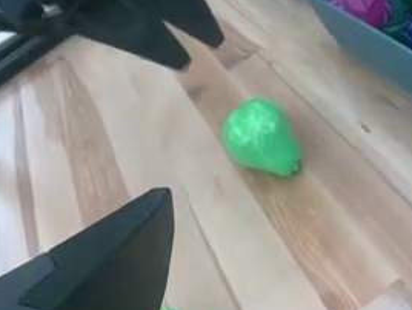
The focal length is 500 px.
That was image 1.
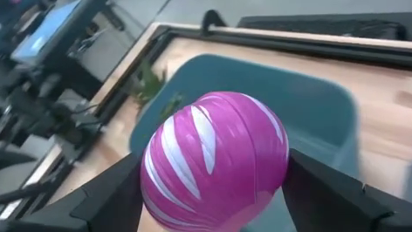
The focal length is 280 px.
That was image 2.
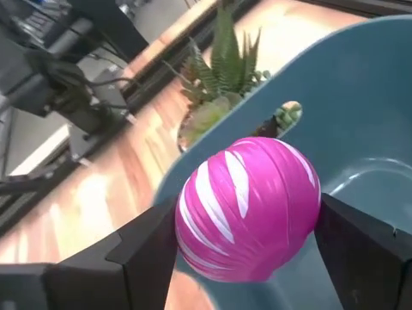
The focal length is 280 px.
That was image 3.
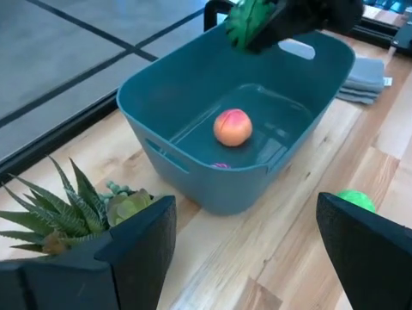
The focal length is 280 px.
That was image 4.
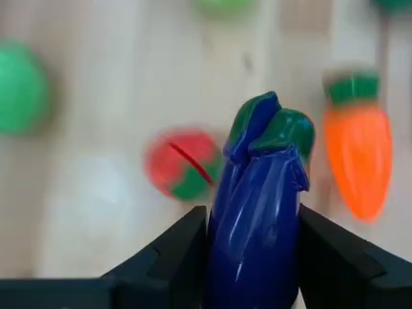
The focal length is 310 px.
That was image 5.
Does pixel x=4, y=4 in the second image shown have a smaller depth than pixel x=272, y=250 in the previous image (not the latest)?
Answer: nope
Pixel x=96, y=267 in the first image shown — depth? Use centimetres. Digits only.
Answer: 7.3
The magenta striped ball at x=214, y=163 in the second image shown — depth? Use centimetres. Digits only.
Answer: 8.0
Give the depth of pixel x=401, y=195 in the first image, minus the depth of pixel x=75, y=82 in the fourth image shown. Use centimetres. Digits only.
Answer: -152.9
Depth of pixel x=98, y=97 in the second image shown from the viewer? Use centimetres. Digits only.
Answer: 82.5
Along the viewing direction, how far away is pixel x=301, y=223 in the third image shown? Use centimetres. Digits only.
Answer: 8.5
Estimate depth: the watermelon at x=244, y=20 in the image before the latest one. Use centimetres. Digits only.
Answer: 30.0
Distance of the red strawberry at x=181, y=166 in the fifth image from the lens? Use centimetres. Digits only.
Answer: 17.3
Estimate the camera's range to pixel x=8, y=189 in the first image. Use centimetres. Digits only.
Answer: 53.4
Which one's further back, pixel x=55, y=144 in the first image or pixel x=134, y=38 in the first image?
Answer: pixel x=55, y=144 in the first image
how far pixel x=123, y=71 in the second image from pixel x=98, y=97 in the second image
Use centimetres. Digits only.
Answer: 11.7
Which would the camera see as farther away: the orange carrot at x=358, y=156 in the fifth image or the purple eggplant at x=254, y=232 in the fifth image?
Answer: orange carrot
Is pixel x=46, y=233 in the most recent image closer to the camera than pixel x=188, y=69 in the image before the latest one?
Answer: yep
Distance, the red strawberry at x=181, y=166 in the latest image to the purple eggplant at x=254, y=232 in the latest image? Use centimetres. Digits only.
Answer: 9.5
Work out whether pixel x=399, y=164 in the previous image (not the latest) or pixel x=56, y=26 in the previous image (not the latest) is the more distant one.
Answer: pixel x=56, y=26 in the previous image (not the latest)
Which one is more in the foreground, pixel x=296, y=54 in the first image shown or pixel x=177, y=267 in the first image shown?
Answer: pixel x=177, y=267 in the first image shown
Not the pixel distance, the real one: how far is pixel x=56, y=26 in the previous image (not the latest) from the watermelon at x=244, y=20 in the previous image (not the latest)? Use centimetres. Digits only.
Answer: 252.6
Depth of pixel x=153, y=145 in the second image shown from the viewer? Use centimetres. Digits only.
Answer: 8.9
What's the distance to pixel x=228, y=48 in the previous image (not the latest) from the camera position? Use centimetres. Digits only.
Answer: 43.4
